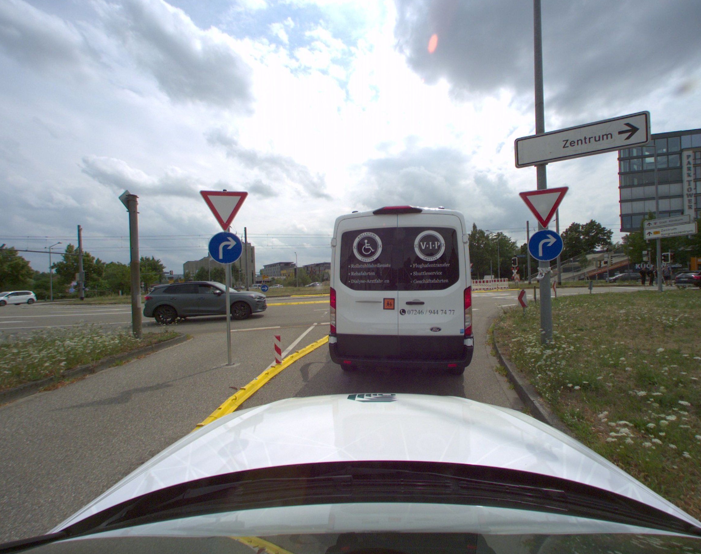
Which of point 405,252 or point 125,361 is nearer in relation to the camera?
point 405,252

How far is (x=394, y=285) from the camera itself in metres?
3.92

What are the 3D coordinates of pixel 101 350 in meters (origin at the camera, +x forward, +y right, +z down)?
(6.25, -4.99, 1.46)

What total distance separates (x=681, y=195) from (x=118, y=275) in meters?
131

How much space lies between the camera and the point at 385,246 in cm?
412

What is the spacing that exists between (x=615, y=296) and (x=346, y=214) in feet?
59.5

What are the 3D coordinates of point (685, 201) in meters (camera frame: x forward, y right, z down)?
(55.07, 66.97, -14.83)

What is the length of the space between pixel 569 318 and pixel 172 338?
1093cm

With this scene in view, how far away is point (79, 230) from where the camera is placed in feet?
119

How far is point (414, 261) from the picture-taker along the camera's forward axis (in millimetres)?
3948

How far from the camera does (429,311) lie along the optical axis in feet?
12.5

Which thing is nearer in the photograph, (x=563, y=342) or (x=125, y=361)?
(x=563, y=342)

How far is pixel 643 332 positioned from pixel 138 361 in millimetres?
10703

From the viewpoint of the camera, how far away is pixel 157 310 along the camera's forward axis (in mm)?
11550

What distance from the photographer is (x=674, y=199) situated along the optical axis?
55.6 meters

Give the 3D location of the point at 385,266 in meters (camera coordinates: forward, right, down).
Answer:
(3.94, 0.48, -0.14)

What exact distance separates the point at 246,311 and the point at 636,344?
1193cm

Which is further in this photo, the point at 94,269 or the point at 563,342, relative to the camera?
the point at 94,269

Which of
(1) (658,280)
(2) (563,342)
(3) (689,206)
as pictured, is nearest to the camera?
(2) (563,342)

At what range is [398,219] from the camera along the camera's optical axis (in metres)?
4.03

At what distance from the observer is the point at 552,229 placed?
5632mm

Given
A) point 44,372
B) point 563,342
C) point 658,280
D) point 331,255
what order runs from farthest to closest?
point 658,280, point 563,342, point 44,372, point 331,255

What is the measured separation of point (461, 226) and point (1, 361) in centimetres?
708
